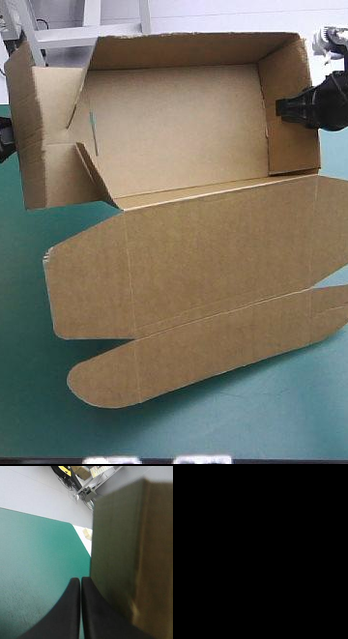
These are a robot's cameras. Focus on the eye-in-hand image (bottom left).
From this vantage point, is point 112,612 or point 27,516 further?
point 27,516

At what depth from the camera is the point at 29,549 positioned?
0.609m

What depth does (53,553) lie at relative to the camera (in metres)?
0.708

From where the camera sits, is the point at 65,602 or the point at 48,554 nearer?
the point at 65,602

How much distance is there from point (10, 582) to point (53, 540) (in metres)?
0.314

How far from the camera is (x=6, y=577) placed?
480 mm

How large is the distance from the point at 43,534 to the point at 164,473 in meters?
2.802

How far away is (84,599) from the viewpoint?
0.310 ft

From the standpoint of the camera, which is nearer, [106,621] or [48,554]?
[106,621]

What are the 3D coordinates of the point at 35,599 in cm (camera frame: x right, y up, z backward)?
(-14.6, -13.7, -51.8)

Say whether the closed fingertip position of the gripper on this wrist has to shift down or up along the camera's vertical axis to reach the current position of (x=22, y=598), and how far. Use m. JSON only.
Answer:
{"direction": "down", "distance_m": 0.100}

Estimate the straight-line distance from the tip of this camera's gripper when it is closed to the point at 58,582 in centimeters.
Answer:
53.1

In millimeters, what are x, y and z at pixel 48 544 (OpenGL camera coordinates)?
(-153, 33, -715)

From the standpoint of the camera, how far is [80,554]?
2.891 ft

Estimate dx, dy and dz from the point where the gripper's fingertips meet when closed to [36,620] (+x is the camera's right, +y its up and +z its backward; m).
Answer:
(-0.131, -0.157, -0.365)

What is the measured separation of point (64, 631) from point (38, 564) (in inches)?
22.13

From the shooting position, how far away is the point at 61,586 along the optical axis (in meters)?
0.637

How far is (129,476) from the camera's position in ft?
12.231

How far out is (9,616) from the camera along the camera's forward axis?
0.435 metres

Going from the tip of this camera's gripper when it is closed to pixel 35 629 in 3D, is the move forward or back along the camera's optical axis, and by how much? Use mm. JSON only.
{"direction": "back", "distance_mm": 57}

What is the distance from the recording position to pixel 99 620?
0.234 feet

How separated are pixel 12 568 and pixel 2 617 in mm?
140

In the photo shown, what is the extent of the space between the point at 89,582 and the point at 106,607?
0.092 ft

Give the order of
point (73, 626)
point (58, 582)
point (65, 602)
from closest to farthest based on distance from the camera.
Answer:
point (73, 626), point (65, 602), point (58, 582)

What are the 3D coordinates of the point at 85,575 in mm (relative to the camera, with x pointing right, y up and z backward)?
(-3, -105, -811)

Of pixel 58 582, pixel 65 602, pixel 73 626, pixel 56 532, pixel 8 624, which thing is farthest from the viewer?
pixel 56 532

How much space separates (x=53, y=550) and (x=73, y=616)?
2.161 feet
